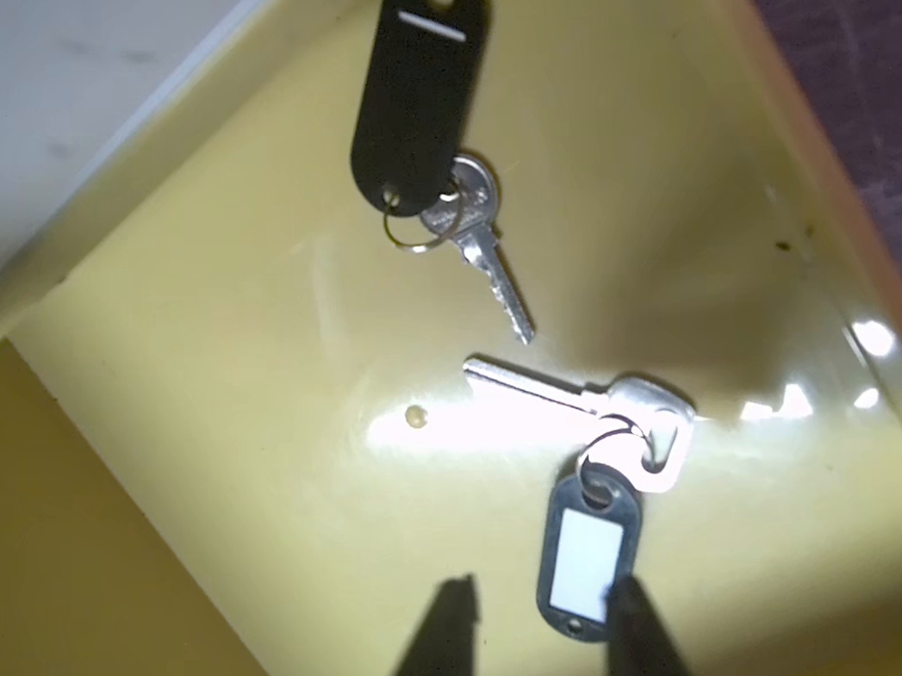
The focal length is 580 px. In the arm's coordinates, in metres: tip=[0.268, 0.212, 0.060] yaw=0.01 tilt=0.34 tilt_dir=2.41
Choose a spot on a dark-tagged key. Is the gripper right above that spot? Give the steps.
Dark-tagged key: at (435, 16)
Spot straight below the gripper: (586, 456)
Error right in the image ≈ -0.031 m
Error up in the image ≈ 0.092 m
Image right, in the arm's axes = (cos(yaw), sin(yaw)) = (cos(0.01), sin(0.01)) = (1.000, 0.010)
Image up, in the arm's axes = (-sin(yaw), cos(yaw)) = (-0.010, 1.000)
Move = error right × image right + error up × image up = -0.031 × (1.000, 0.010) + 0.092 × (-0.010, 1.000) = (-0.032, 0.092) m
New position = tip + move = (0.268, 0.212) + (-0.032, 0.092) = (0.236, 0.304) m
Distance to move = √((-0.032)² + 0.092²) = 0.097 m
Lined up (within 0.02 m)? 0.097 ≥ 0.02, so no
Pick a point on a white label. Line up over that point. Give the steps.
White label: at (590, 540)
Spot straight below the gripper: (586, 456)
Error right in the image ≈ 0.002 m
Error up in the image ≈ -0.022 m
Image right, in the arm's axes = (cos(yaw), sin(yaw)) = (cos(0.01), sin(0.01)) = (1.000, 0.010)
Image up, in the arm's axes = (-sin(yaw), cos(yaw)) = (-0.010, 1.000)
Move = error right × image right + error up × image up = 0.002 × (1.000, 0.010) + (-0.022) × (-0.010, 1.000) = (0.002, -0.022) m
New position = tip + move = (0.268, 0.212) + (0.002, -0.022) = (0.270, 0.190) m
Distance to move = √(0.002² + (-0.022)²) = 0.022 m
Lined up to begin with (within 0.02 m)? 0.022 ≥ 0.02, so no
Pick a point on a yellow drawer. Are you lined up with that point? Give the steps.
Yellow drawer: at (200, 479)
Spot straight below the gripper: (586, 456)
Error right in the image ≈ -0.109 m
Error up in the image ≈ -0.019 m
Image right, in the arm's axes = (cos(yaw), sin(yaw)) = (cos(0.01), sin(0.01)) = (1.000, 0.010)
Image up, in the arm's axes = (-sin(yaw), cos(yaw)) = (-0.010, 1.000)
Move = error right × image right + error up × image up = -0.109 × (1.000, 0.010) + (-0.019) × (-0.010, 1.000) = (-0.109, -0.020) m
New position = tip + move = (0.268, 0.212) + (-0.109, -0.020) = (0.159, 0.192) m
Distance to move = √((-0.109)² + (-0.020)²) = 0.111 m
Lined up (within 0.02 m)? 0.111 ≥ 0.02, so no
